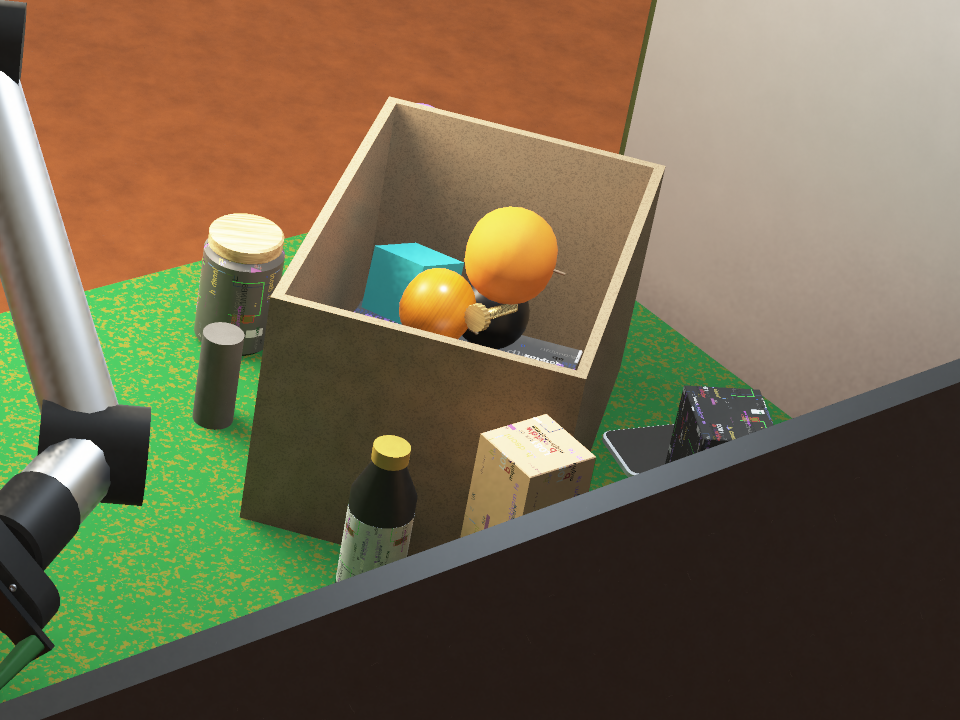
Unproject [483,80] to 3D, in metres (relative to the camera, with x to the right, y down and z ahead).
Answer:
(0.006, -0.459, 4.517)

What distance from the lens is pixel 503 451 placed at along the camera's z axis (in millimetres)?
2094

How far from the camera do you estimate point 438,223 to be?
255.1 centimetres

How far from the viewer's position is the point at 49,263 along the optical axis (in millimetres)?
1843

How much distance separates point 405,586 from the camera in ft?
4.949

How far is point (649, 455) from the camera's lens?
246.6 cm

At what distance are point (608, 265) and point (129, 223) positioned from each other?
5.126ft

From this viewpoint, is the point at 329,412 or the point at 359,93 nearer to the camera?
the point at 329,412

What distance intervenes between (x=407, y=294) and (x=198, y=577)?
31.0 centimetres

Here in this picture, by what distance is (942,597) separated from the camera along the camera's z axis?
1922 millimetres

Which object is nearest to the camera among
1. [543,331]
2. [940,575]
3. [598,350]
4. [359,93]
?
[940,575]

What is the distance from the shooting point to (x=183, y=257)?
3.907 meters

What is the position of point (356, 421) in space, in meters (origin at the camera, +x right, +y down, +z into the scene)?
(-0.100, 0.050, 2.230)

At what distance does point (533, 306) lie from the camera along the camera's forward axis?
2573 millimetres

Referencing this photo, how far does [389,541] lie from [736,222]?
826 millimetres

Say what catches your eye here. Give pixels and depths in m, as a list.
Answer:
- bottle (379,510): 2.165 m
- cylinder (218,375): 2.375 m

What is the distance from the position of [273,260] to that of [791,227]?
0.614 m

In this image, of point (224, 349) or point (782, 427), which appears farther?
point (224, 349)
